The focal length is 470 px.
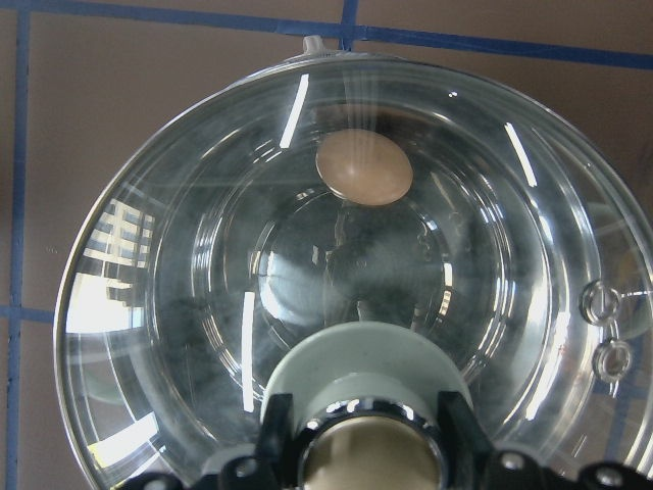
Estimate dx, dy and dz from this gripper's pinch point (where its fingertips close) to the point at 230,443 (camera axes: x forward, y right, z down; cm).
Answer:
(7.9, -6.3, 4.2)

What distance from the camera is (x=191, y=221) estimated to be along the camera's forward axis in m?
0.226

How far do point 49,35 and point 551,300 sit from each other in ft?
1.268

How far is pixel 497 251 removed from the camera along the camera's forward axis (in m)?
0.247

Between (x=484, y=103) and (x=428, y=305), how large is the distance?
0.119m

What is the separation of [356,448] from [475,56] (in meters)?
0.293

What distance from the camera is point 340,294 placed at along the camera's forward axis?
26.6cm

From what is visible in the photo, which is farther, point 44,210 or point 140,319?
point 44,210

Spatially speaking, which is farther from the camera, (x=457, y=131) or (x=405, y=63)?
(x=457, y=131)

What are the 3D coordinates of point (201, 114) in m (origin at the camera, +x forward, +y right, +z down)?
(0.191, -0.053, -0.051)

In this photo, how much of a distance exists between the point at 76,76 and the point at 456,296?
31.7 cm

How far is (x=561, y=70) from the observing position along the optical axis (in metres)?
0.329

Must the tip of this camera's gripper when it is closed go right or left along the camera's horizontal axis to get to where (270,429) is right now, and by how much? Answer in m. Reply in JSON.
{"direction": "left", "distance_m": 0.028}

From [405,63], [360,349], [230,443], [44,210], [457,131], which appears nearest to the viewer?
[360,349]

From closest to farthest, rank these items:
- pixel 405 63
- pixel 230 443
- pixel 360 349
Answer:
pixel 360 349, pixel 405 63, pixel 230 443

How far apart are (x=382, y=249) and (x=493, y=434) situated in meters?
0.111

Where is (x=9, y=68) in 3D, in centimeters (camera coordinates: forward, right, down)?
(35.5, -24.5, -13.1)

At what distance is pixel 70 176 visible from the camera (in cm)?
36.1

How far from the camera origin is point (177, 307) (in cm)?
23.4

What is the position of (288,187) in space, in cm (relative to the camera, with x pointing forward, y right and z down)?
(24.4, -2.3, -2.8)

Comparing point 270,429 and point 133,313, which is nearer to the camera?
point 270,429

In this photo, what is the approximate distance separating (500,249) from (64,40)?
1.122 feet

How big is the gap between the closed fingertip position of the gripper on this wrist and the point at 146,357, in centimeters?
11.5

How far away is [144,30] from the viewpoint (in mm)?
345

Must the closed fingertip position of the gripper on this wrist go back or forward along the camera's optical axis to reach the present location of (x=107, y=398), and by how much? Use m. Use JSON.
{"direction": "forward", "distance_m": 0.042}

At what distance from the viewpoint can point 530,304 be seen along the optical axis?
241 millimetres

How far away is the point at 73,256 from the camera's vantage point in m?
0.182
